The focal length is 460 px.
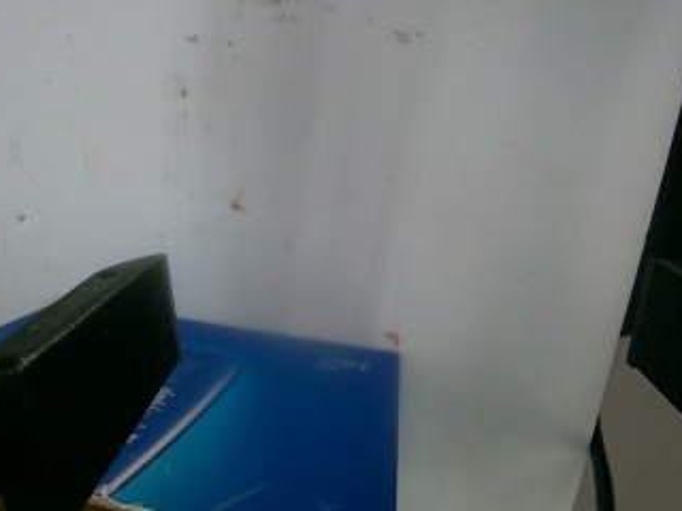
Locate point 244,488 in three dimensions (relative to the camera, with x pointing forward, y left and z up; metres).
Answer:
(0.189, 0.039, -0.095)

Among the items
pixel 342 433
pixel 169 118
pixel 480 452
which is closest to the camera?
pixel 342 433

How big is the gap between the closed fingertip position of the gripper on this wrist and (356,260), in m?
0.19

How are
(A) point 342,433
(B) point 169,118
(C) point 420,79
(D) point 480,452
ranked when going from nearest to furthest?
(A) point 342,433, (C) point 420,79, (B) point 169,118, (D) point 480,452

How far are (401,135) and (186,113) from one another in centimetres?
13.5

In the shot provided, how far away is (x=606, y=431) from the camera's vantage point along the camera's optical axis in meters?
0.32

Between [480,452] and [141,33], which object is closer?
[141,33]

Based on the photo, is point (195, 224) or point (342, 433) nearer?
point (342, 433)

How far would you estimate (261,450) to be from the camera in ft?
0.69

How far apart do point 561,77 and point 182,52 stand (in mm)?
225

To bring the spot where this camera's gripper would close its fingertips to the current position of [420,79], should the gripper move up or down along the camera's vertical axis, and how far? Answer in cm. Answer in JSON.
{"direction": "up", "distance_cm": 11.1}

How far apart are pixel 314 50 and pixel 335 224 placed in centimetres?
10.5

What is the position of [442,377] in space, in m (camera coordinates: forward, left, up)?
(0.316, -0.070, -0.084)

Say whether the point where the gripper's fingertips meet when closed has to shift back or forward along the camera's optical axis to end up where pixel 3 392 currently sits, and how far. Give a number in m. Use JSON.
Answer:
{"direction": "back", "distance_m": 0.054}

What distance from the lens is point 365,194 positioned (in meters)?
0.29

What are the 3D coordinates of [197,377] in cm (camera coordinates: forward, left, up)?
(26.3, 8.1, -6.9)

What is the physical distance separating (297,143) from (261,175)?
0.102 ft

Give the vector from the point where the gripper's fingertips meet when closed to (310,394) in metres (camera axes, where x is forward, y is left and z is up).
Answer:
(0.143, 0.030, -0.070)

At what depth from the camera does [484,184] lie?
0.919ft

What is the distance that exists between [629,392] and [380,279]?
7.53 inches

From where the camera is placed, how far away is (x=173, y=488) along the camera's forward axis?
187 mm

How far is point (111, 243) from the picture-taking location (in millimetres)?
321

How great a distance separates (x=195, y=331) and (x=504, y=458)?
0.23 m

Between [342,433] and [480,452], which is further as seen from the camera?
[480,452]

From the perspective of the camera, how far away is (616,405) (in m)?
0.31

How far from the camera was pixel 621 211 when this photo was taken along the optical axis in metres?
0.27

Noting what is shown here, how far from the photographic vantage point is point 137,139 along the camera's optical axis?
0.30 m
